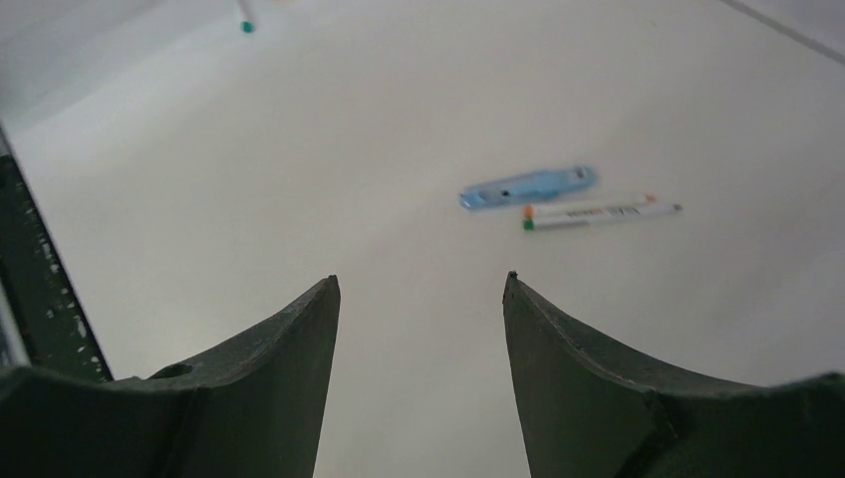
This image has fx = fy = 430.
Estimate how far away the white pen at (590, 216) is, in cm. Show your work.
True size ≈ 13.5 cm
Edge pixels: (523, 225), (680, 205)
Size in the image = √((680 − 523)² + (225 − 205)²) = 158 px
Depth = focal length × true size ÷ size in the image = 430 × 13.5 ÷ 158 = 36.7 cm
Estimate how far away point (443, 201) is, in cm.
39.2
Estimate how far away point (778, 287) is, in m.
0.332
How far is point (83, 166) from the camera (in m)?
0.454
